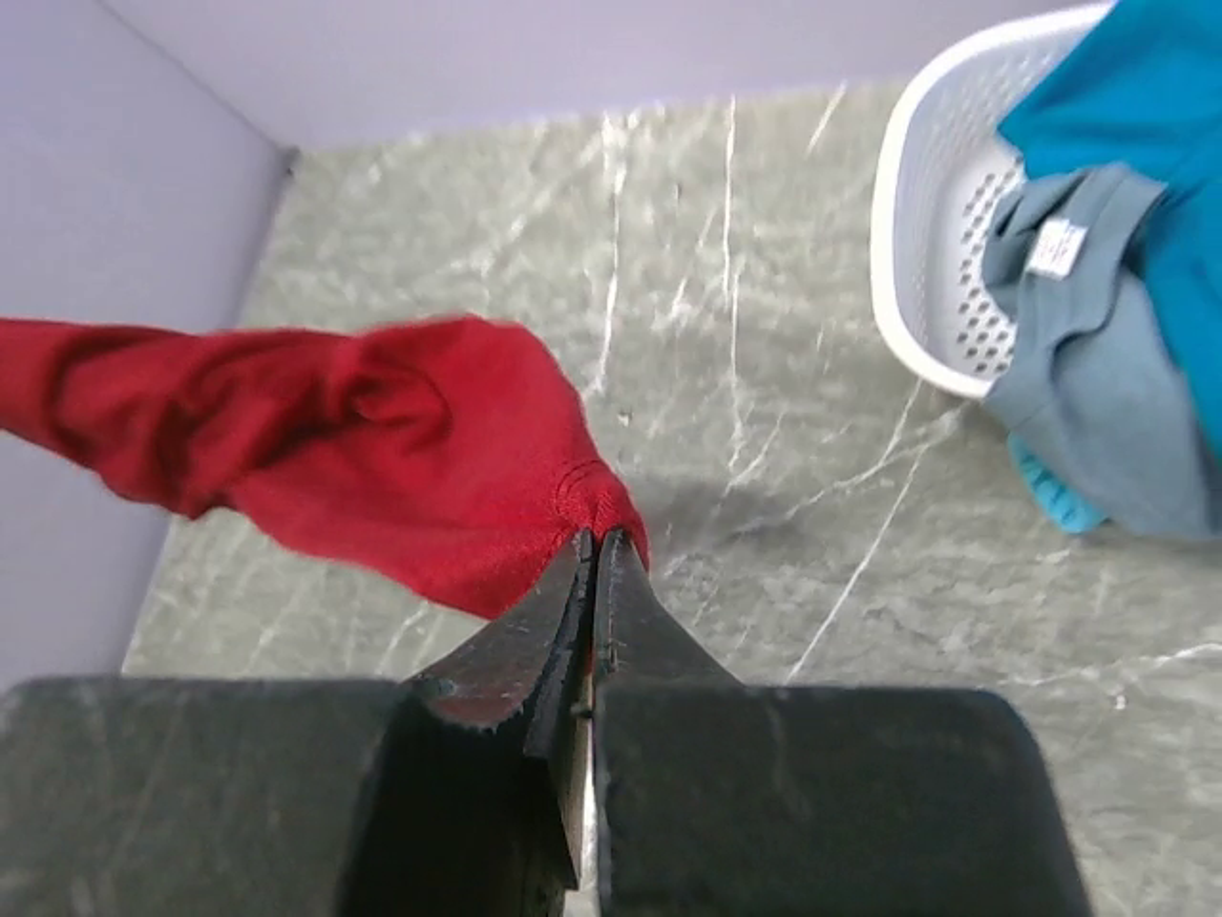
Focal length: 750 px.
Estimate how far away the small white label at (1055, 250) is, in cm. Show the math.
True size ≈ 2.9 cm
Endpoints: (1045, 276), (1067, 221)
Size in the image = √((1067 - 1045)² + (276 - 221)²) = 59 px
Distance = focal length · true size / size in the image = 750 · 2.9 / 59 = 36.9 cm
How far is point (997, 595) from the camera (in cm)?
44.6
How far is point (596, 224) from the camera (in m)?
0.654
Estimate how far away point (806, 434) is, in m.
0.523
